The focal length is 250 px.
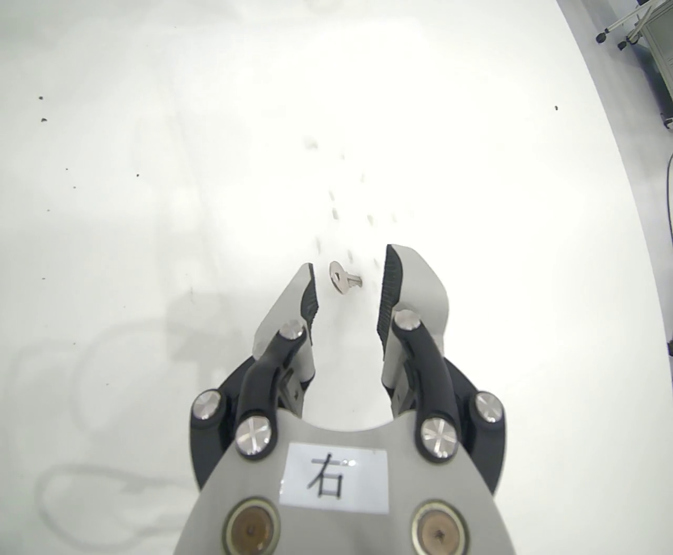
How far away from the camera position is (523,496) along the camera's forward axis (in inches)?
6.49

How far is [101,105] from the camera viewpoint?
0.486 feet

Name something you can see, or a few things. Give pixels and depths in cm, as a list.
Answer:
- key [345,278]: 16.1 cm

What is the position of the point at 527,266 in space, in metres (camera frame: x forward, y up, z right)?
(0.192, -0.003, 0.150)

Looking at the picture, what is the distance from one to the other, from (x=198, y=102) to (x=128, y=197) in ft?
0.249

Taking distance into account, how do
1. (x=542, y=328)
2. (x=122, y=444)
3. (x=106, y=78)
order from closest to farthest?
(x=122, y=444) → (x=106, y=78) → (x=542, y=328)

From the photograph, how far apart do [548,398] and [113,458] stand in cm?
28.9

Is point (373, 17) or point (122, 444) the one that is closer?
point (122, 444)

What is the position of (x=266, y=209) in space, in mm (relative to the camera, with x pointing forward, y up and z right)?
(158, 33, -43)

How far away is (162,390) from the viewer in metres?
0.134

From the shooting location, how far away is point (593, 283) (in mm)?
205

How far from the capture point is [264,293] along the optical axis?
15.1cm

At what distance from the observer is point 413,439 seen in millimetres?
55

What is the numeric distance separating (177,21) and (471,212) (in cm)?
25.4

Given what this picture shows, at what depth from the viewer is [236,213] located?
15.5cm

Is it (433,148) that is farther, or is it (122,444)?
(433,148)

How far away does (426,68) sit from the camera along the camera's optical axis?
0.200 metres

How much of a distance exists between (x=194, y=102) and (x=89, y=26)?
104 millimetres
